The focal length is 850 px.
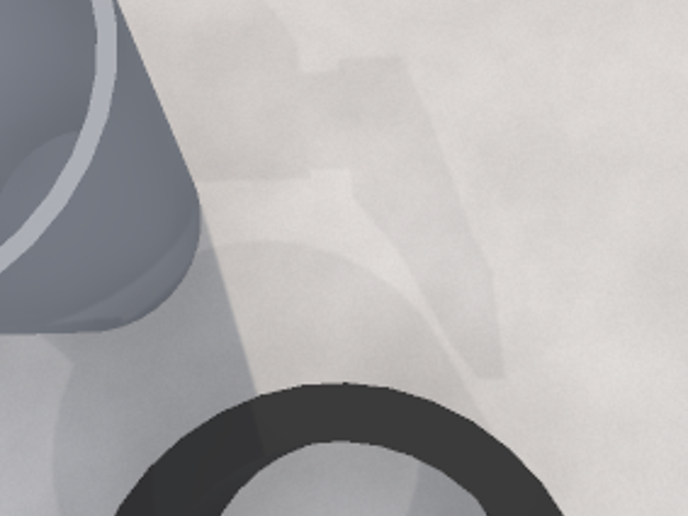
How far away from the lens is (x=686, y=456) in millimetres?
204

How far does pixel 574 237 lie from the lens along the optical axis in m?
0.22

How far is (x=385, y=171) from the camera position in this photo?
224 mm

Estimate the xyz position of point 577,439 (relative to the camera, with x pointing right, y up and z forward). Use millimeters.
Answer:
(57, -44, 207)

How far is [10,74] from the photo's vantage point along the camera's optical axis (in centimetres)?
20.0

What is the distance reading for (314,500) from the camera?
0.21 m

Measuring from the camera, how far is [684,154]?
0.22 meters

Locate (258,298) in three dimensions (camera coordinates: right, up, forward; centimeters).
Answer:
(-2.2, -1.0, 22.0)

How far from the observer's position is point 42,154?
0.749 ft

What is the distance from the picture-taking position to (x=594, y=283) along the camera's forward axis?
0.703ft

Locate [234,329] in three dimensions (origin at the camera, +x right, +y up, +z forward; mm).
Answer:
(-28, -18, 219)

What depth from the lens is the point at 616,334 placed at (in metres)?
0.21
